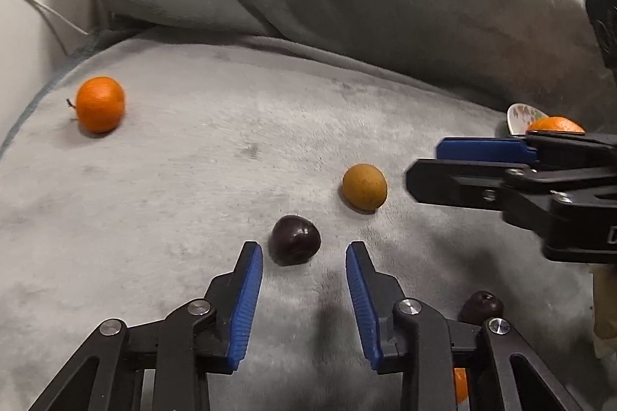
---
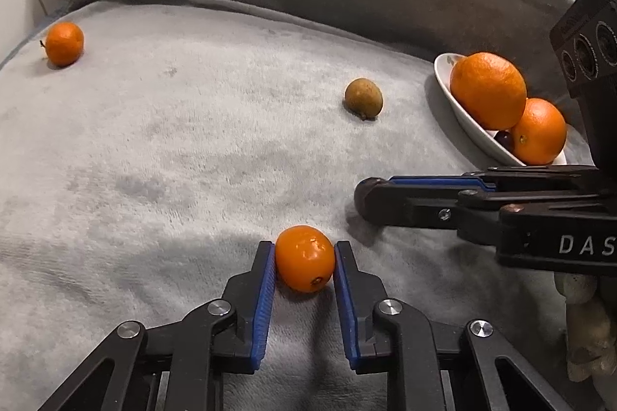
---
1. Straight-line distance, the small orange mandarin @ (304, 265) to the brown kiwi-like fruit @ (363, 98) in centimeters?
14 centimeters
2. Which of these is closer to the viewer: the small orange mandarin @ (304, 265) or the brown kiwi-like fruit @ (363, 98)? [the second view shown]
The small orange mandarin
